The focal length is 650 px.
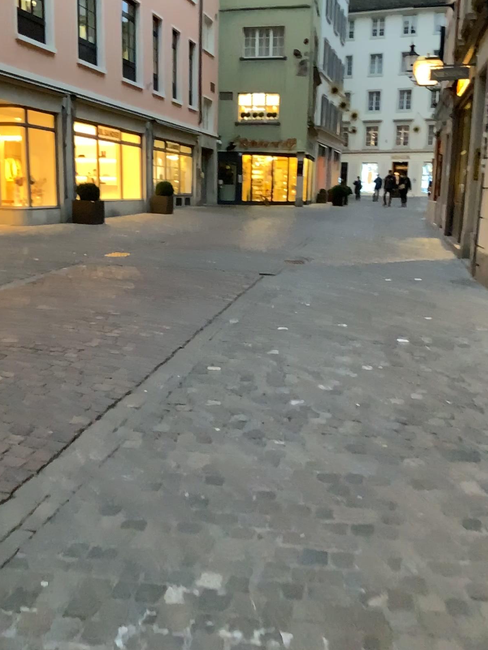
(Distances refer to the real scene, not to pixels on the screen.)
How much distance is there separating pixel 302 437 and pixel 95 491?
1095 millimetres

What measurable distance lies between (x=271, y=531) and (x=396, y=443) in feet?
3.46

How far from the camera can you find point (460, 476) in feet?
9.32

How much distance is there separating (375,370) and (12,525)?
107 inches

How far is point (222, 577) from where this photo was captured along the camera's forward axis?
2.12 m

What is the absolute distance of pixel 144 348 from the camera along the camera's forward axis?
4.89 m

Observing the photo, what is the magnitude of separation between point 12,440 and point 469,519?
2092mm

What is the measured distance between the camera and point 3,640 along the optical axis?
1816 mm

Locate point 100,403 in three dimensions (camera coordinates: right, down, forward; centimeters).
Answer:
(-82, 45, 373)

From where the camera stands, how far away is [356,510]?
8.35 ft

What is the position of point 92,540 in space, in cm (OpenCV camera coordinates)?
(-54, 77, 232)

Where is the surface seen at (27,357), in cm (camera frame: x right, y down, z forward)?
(-148, 23, 445)

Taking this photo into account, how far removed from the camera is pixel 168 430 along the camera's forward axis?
3.36 metres

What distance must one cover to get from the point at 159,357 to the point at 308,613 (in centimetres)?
293

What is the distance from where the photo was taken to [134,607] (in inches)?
77.2

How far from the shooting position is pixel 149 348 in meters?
4.90

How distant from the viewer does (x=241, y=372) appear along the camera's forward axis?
4378mm
